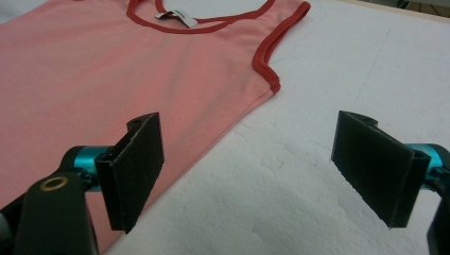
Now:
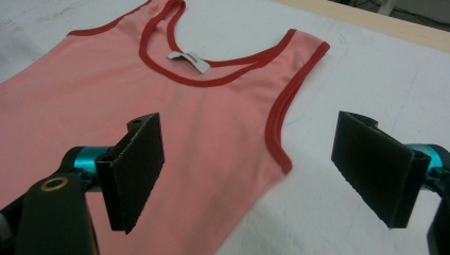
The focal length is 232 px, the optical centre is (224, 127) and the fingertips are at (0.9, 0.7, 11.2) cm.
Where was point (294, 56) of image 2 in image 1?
[278, 16]
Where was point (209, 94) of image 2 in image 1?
[196, 39]
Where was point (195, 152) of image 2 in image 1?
[182, 79]
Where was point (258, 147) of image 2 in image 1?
[246, 73]
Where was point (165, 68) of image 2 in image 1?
[152, 23]
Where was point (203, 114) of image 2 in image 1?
[190, 52]
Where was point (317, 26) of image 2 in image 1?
out of view
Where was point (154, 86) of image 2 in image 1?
[141, 36]
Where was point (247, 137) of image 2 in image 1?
[235, 68]
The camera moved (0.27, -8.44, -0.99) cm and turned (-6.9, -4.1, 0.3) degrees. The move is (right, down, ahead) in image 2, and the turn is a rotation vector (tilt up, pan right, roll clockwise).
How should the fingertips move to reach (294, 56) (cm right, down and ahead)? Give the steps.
Match in image 1: (278, 16)
Lens distortion: small
Without the rotation = (278, 16) rotated by (6.9, 4.1, -0.3) degrees = (300, -24)
Shift in y = -24 - 56 = -80 px
Pixels from centre = -24 - 127 = -151 px
Depth = (focal length * move down - pixels from centre * move ahead) / shift = (232 * (-8.44) - (-151) * (-0.99)) / (-80) = (-1958.08 - 149.49) / (-80) = -2107.57 / (-80) = 26.3 cm
Right of the camera = (x - centre x) * depth / focal length = (294 - 224) * 26.3 / 232 = 7.9 cm
Down from the camera = (y - centre y) * depth / focal length = (56 - 127) * 26.3 / 232 = -8.0 cm
Offset = (right, down, depth) - fingertips = (7.9, -8.0, 26.3) - (0.9, 0.7, 11.2) = (7.0, -8.7, 15.1) cm
If I closed now, would that point be between the fingertips? no
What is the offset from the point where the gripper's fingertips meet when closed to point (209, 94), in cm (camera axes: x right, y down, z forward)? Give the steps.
Match in image 1: (196, 39)
Lens distortion: small
Without the rotation = (196, 39) rotated by (6.9, 4.1, -0.3) degrees = (211, 6)
Shift in y = 6 - 94 = -88 px
Pixels from centre = 6 - 127 = -121 px
Depth = (focal length * move down - pixels from centre * move ahead) / shift = (232 * (-8.44) - (-121) * (-0.99)) / (-88) = (-1958.08 - 119.79) / (-88) = -2077.87 / (-88) = 23.6 cm
Right of the camera = (x - centre x) * depth / focal length = (209 - 224) * 23.6 / 232 = -1.5 cm
Down from the camera = (y - centre y) * depth / focal length = (94 - 127) * 23.6 / 232 = -3.4 cm
Offset = (right, down, depth) - fingertips = (-1.5, -3.4, 23.6) - (0.9, 0.7, 11.2) = (-2.4, -4.1, 12.4) cm
If I closed now, would that point be between the fingertips? no
